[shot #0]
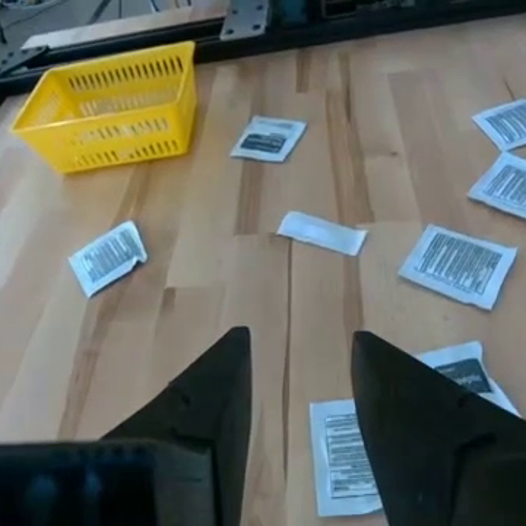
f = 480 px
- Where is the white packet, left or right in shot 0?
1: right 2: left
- 1
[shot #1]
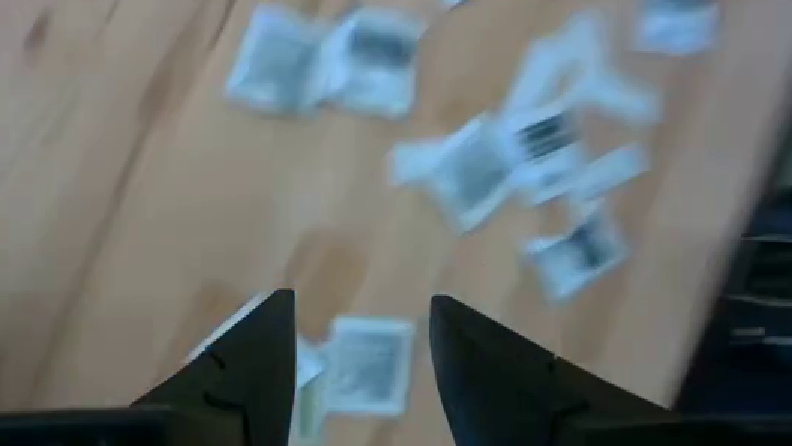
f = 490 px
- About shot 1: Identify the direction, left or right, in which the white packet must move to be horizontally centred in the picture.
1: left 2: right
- 2
